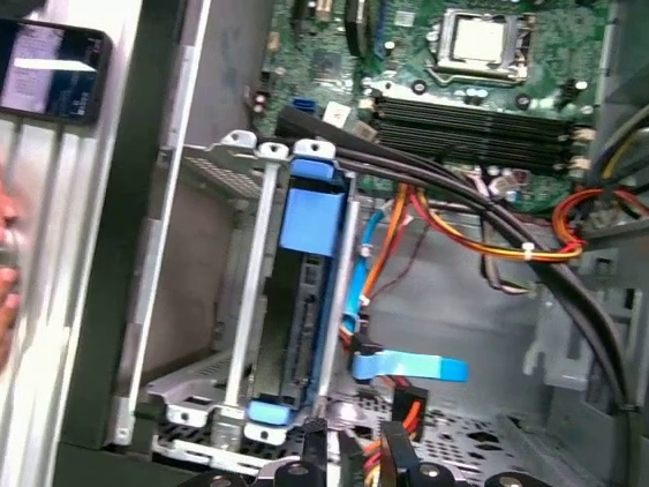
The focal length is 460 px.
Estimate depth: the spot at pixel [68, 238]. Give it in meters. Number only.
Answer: 0.379
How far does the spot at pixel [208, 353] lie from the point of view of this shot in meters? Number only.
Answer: 0.333
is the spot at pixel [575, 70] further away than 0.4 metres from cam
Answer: No
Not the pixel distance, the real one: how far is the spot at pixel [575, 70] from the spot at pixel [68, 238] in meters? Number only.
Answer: 0.415
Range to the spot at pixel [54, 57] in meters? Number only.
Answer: 0.379
